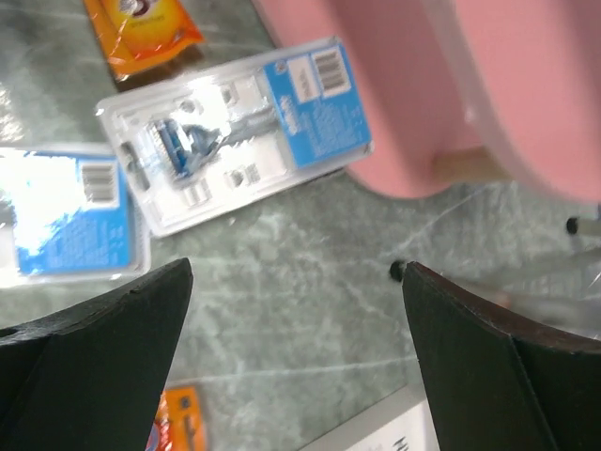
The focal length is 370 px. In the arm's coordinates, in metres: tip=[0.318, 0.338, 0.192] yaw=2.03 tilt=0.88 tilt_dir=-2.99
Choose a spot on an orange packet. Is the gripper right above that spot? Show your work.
Orange packet: pixel (143, 33)
Spot straight below the gripper: (231, 234)
Offset right in the image ~ -0.066 m
Offset up in the image ~ 0.146 m
Image right, in the arm's axes = (cos(yaw), sin(yaw)) = (cos(2.03), sin(2.03)) = (-0.443, 0.896)
Image up, in the arm's axes = (-sin(yaw), cos(yaw)) = (-0.896, -0.443)
Move = offset right * image right + offset up * image up = -0.066 * (-0.443, 0.896) + 0.146 * (-0.896, -0.443) = (-0.102, -0.124) m
Goal = tip + move = (0.318, 0.338) + (-0.102, -0.124) = (0.216, 0.214) m
Length of the move = sqrt((-0.102)**2 + (-0.124)**2) = 0.161 m
Lined up (within 0.02 m)? 0.161 >= 0.02, so no
